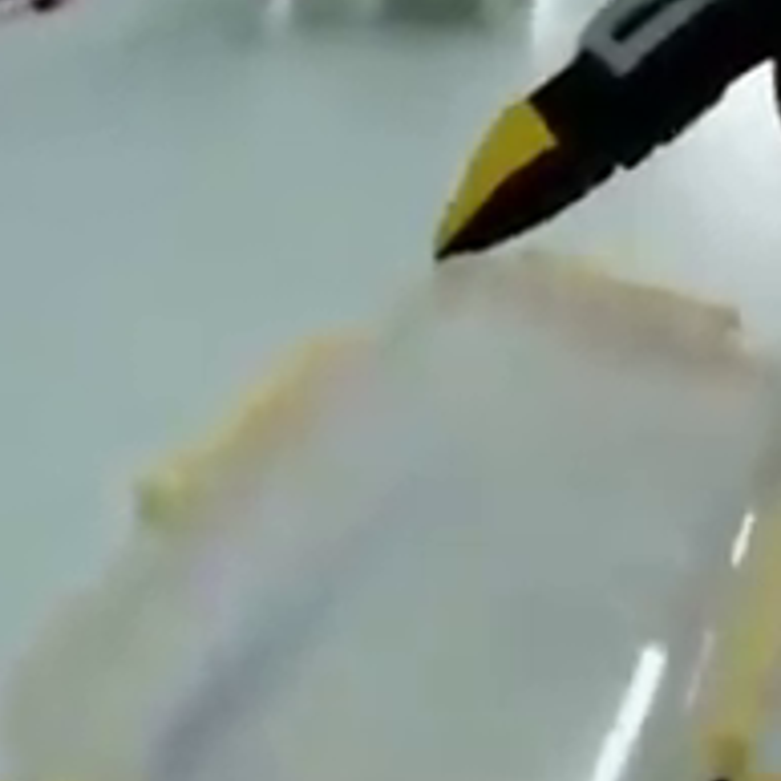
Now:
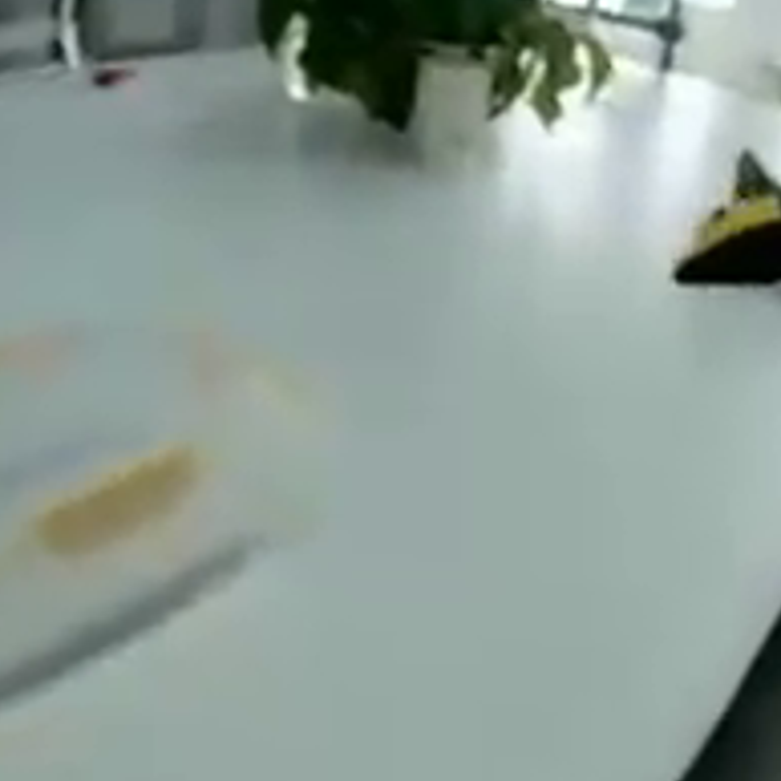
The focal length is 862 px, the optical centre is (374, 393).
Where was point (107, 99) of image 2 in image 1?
[50, 23]
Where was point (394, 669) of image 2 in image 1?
out of view
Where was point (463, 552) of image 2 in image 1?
out of view
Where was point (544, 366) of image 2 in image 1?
out of view
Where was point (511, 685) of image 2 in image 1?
out of view
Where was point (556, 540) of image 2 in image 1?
out of view
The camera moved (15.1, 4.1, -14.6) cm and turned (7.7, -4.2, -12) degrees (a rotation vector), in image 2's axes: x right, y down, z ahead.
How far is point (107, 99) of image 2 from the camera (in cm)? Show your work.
Match in image 1: (50, 23)
Lens distortion: too large to triangulate
Depth ~ 101.4 cm
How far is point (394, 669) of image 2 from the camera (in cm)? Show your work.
Match in image 1: out of view, so can't triangulate
Depth ~ 30.5 cm
